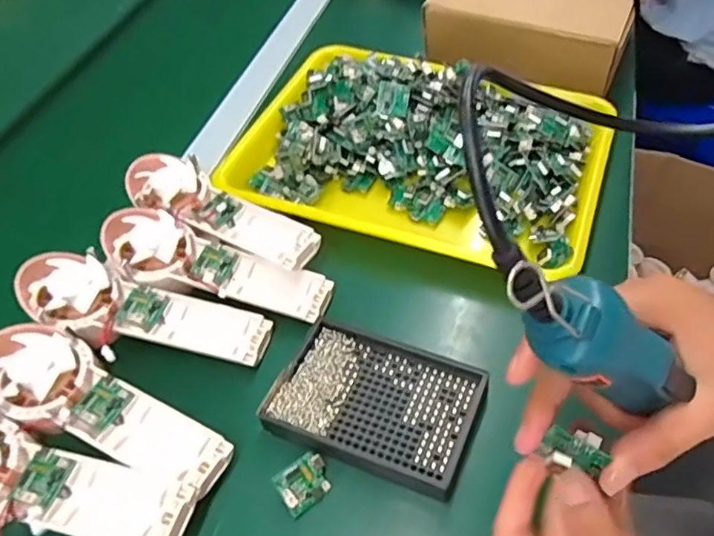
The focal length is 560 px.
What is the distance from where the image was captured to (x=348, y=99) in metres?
0.551

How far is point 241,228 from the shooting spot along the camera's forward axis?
0.482 metres

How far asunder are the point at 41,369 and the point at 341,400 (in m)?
0.197

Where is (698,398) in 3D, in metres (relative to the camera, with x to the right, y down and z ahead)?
(0.152, 0.058, 0.231)

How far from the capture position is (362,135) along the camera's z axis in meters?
0.535

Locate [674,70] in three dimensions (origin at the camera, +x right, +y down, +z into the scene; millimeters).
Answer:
(542, -337, 922)

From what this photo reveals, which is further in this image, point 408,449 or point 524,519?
point 408,449

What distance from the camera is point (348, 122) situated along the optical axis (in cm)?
53.6

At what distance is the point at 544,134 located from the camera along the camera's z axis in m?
0.517

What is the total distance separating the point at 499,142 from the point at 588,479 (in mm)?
351

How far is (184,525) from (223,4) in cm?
131.8

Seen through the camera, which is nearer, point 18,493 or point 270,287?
point 18,493

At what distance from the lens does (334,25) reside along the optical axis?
802 millimetres

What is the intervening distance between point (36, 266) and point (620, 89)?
0.528 meters

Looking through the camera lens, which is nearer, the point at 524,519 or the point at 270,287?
the point at 524,519

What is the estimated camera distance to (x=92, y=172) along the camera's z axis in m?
1.141

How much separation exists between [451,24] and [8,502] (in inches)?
22.12

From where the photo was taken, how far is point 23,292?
43.3 cm

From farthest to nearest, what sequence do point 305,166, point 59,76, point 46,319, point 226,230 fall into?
point 59,76 → point 305,166 → point 226,230 → point 46,319

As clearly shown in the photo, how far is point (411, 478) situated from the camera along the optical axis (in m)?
0.356

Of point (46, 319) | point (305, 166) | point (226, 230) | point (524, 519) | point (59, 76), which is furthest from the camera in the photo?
point (59, 76)

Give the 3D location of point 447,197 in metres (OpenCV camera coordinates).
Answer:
(0.083, -0.063, 0.506)

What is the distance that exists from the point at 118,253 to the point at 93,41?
32.67 inches
